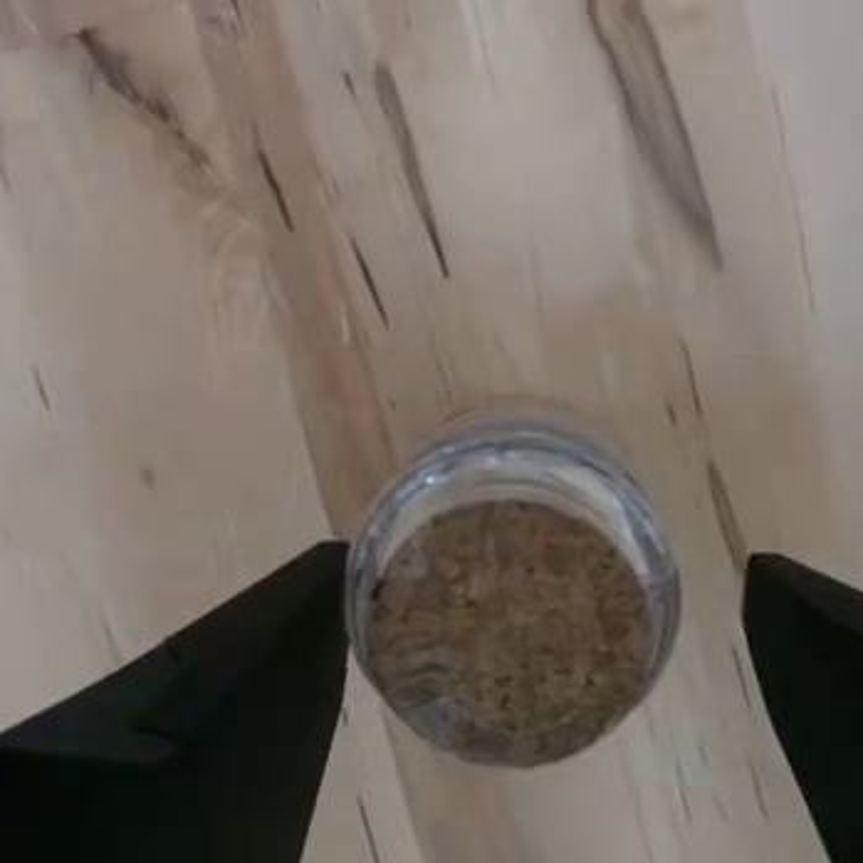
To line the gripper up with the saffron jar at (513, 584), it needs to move 0.7 centimetres to the left.
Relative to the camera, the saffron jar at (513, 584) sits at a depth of 8.8 centimetres.
